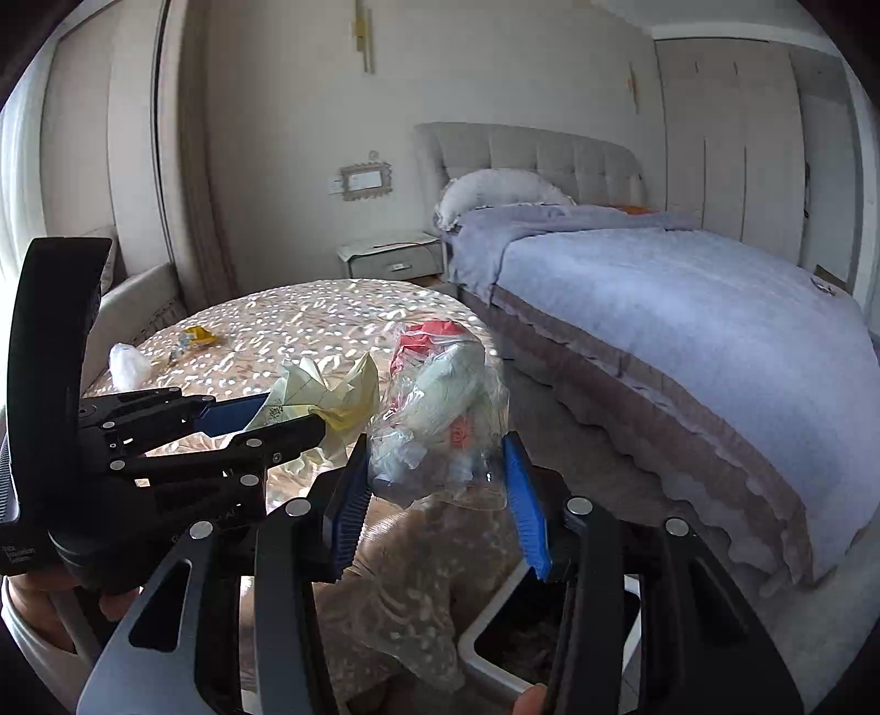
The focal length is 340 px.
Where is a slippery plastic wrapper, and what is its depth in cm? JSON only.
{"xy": [438, 428], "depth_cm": 10.0}
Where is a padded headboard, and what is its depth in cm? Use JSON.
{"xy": [597, 172], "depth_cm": 195.5}
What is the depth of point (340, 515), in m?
0.075
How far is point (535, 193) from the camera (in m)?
1.627
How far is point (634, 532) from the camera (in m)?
0.066
